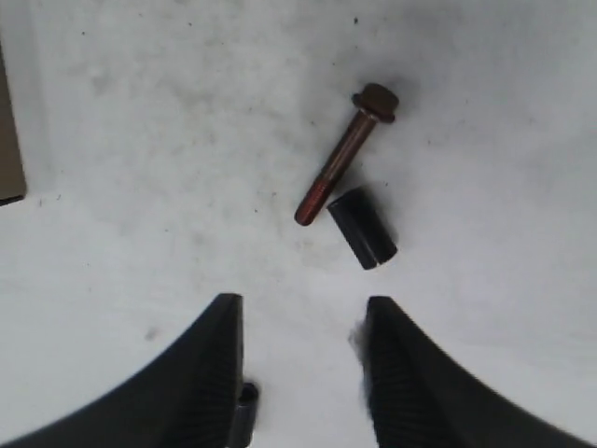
So is pixel (437, 173) further from the camera than 110 millimetres, would you say? Answer: Yes.
Which is farther out, the rusty bolt @ (344, 167) or pixel (187, 216)? Answer: Pixel (187, 216).
Guess how far pixel (550, 215) is from the lens. Answer: 180 millimetres.
Quick one: depth of pixel (59, 224)? Answer: 289 millimetres.
what is distance of pixel (407, 212) to the camera Answer: 202 millimetres.
If you stretched a string from the rusty bolt @ (344, 167) straight to pixel (550, 215), how long would it be? Answer: 82 millimetres.
So how far away from us is pixel (337, 47) in this picture? Answer: 195 millimetres.
